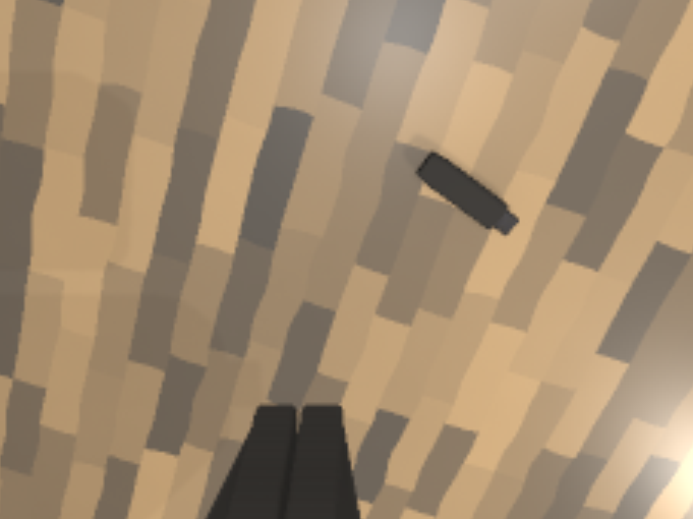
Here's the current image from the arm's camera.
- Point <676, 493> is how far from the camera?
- 31.1 cm
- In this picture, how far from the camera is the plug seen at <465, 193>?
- 26.0 cm
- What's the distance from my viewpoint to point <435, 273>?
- 27.8 cm
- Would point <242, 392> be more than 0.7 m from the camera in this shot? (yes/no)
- no
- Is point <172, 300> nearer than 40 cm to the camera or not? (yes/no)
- yes
